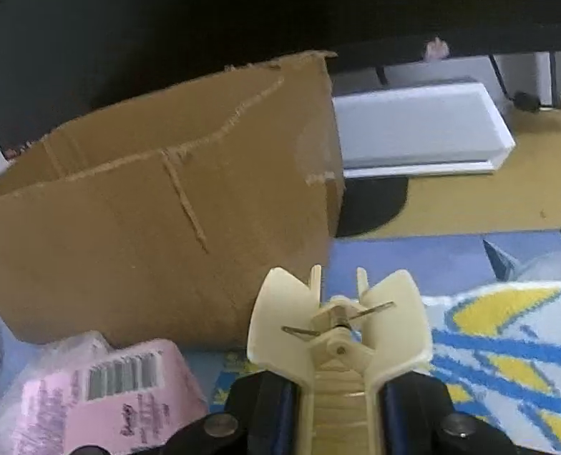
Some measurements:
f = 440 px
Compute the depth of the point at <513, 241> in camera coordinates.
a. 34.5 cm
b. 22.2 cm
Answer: b
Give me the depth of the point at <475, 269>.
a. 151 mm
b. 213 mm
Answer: b
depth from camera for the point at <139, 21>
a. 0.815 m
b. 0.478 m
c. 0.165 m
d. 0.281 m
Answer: d
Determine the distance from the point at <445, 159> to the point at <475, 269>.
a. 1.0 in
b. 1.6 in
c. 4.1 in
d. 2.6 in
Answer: c
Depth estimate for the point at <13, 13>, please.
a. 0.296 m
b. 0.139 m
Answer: a
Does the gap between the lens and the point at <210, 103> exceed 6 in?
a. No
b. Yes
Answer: b
